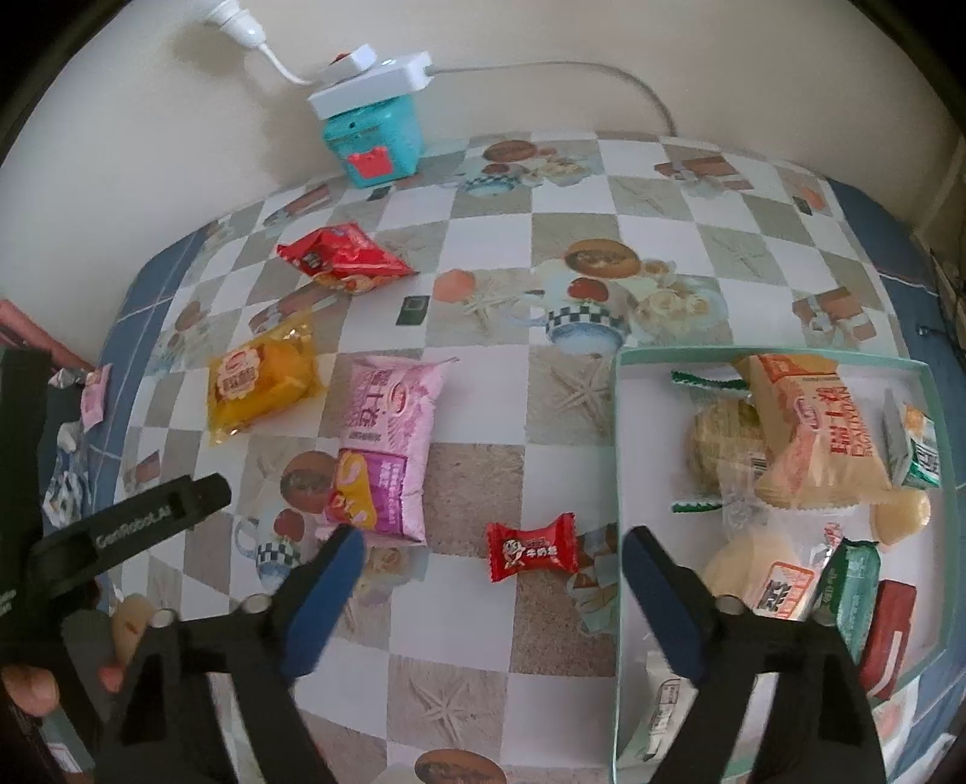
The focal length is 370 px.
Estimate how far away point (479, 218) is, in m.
0.259
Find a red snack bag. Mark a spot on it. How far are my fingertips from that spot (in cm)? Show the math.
Where the fingertips would meet: pixel (492, 526), depth ~ 12.9 cm
Red snack bag: pixel (514, 551), depth ~ 16.4 cm
Forward = object depth - fingertip depth = 16.4 - 12.9 = 3.5 cm
Right of the fingertips ~ 1.1 cm
Down from the fingertips ~ 2.2 cm
Straight-line distance = sqrt(forward**2 + right**2 + down**2) = sqrt(3.5**2 + 1.1**2 + 2.2**2) = 4.3 cm
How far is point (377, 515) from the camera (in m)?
0.166
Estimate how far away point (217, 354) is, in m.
0.269
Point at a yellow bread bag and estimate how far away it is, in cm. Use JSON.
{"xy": [270, 371], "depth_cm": 19.9}
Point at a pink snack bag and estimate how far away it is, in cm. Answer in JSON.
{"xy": [384, 445], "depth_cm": 17.1}
